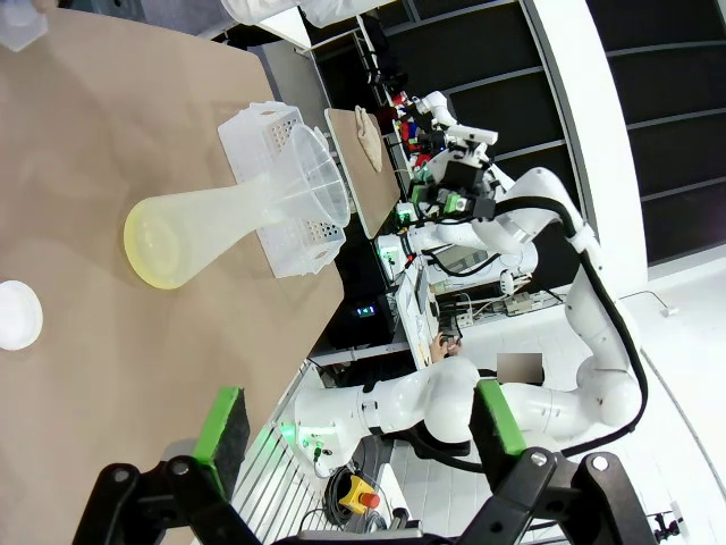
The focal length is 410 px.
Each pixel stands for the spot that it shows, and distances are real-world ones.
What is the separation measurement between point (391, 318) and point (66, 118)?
2.689m

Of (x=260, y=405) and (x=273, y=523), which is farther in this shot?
(x=273, y=523)

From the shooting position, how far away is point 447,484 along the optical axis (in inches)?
107.84

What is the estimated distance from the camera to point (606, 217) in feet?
12.568

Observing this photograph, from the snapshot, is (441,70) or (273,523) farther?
(441,70)

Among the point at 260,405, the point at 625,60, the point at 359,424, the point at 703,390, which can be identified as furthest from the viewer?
the point at 625,60

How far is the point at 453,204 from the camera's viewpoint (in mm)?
582

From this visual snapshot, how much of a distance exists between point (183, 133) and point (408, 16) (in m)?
4.259

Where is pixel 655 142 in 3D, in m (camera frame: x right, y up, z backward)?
(3.146, 1.472, -3.435)

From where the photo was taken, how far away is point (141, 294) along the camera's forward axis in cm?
38.5

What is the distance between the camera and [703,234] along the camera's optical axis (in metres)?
3.594

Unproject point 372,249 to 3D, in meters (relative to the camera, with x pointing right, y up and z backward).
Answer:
(0.049, 0.138, -1.847)

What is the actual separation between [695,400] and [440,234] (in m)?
2.498

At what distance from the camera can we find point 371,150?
2.167 metres

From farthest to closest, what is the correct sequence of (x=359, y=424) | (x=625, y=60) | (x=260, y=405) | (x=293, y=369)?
(x=625, y=60) > (x=359, y=424) > (x=293, y=369) > (x=260, y=405)

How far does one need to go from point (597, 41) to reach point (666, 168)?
1557 millimetres

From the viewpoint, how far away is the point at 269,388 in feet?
1.856

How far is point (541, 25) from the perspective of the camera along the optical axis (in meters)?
3.332

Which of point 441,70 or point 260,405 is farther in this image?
point 441,70

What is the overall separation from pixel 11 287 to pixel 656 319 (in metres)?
4.474

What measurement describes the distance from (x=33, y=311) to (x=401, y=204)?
101.30 inches

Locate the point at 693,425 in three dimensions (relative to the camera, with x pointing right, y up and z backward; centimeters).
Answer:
(236.5, -103.5, -210.0)

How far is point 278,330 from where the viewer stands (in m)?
0.634
